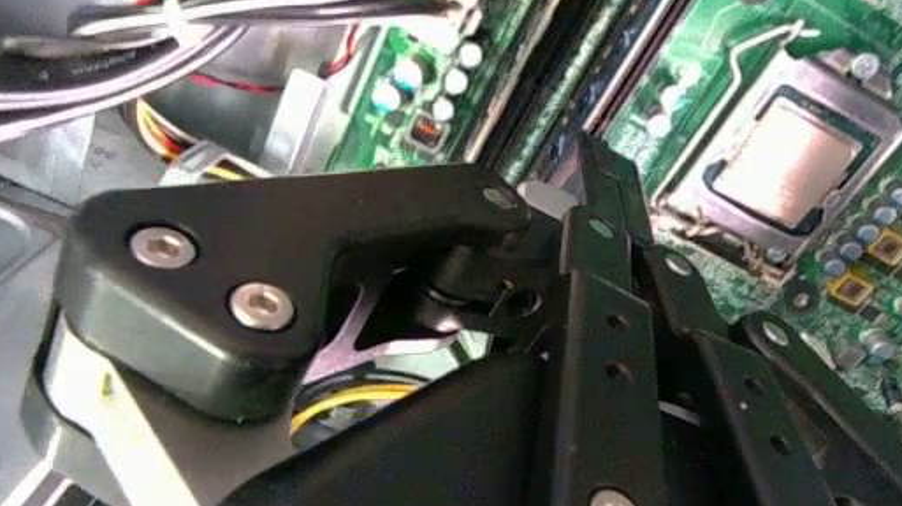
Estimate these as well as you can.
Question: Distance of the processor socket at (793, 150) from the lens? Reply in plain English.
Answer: The processor socket at (793, 150) sits 19.9 centimeters from the camera.

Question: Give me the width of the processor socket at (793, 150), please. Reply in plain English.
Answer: For the processor socket at (793, 150), the width is 6.4 centimeters.

